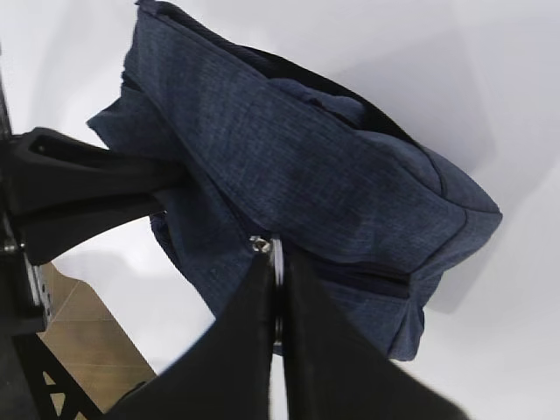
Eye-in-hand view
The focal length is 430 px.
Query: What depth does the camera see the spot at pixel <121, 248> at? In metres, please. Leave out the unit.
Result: 0.465
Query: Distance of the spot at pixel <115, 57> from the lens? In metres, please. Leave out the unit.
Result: 0.505
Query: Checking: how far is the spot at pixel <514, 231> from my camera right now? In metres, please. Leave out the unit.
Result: 0.315
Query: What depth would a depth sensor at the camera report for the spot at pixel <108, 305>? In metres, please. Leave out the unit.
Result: 0.461
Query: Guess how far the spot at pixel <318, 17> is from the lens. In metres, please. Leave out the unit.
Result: 0.404
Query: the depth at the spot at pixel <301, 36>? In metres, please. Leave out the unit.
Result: 0.409
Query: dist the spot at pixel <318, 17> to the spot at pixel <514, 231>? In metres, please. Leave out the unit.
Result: 0.251
